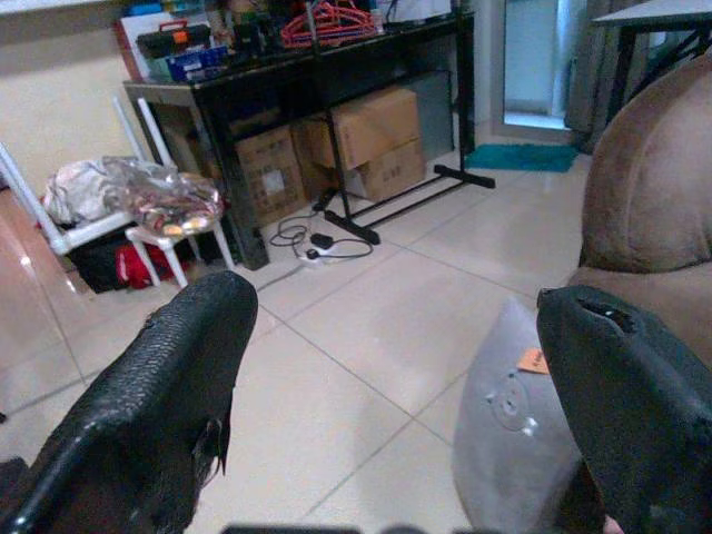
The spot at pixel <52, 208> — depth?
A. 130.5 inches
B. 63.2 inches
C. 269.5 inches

B

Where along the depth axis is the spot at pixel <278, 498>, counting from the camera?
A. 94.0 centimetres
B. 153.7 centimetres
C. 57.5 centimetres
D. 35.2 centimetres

A

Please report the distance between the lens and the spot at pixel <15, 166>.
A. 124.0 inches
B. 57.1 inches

B

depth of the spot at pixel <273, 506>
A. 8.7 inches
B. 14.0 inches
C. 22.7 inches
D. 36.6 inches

D

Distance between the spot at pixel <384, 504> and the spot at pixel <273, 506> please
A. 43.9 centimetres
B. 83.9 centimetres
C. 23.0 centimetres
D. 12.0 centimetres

C

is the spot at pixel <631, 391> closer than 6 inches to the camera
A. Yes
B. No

A

